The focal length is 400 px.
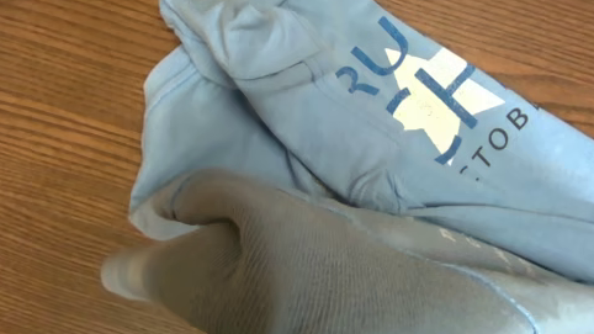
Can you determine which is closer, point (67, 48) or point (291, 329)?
point (291, 329)

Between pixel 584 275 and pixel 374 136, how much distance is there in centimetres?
17.4

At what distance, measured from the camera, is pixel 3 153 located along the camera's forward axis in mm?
265

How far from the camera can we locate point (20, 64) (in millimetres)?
264

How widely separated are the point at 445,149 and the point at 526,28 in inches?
4.16

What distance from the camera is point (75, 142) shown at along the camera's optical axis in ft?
0.881

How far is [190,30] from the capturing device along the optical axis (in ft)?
0.854

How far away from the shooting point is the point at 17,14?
0.263m

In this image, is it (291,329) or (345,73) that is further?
(345,73)

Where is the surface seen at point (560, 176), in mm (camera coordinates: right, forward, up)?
(179, 284, -6)

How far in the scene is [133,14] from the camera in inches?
10.59

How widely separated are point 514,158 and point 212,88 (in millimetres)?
212

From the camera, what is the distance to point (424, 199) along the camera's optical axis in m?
0.281

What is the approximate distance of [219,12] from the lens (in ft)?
0.815

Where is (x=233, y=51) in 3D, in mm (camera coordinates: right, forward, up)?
(-40, 249, 73)

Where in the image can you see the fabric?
[367,277]

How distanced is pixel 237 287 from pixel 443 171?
22.4 centimetres
